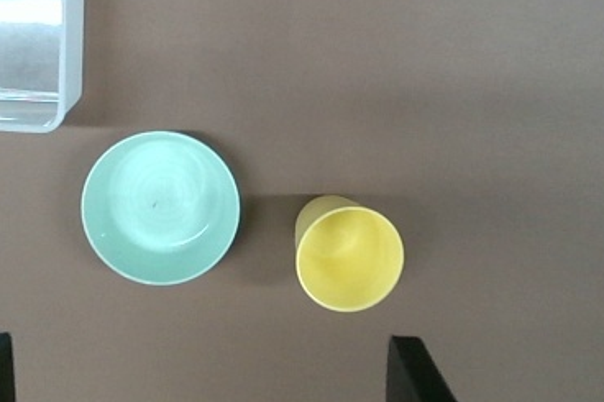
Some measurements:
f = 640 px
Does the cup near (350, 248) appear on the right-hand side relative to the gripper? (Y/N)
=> Y
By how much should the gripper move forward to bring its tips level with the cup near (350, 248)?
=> 34.0 centimetres
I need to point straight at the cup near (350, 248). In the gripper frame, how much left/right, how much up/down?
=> right by 9.8 centimetres, down by 6.0 centimetres
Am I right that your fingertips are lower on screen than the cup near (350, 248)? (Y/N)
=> Y
